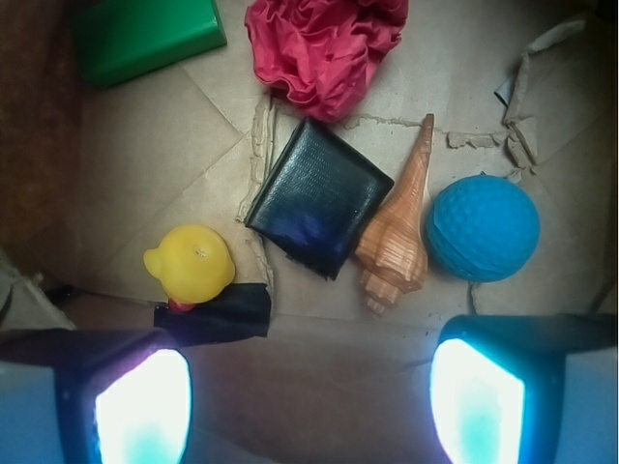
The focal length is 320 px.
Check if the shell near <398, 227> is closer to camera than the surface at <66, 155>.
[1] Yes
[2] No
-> 1
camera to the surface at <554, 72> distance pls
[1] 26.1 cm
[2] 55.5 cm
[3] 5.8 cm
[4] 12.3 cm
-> 4
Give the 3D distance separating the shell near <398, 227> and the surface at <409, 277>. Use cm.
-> 1.8 cm
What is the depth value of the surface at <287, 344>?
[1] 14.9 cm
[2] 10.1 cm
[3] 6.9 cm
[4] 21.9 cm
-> 1
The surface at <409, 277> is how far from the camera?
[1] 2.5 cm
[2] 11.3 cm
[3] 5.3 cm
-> 2
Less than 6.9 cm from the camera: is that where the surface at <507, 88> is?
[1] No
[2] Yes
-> 1
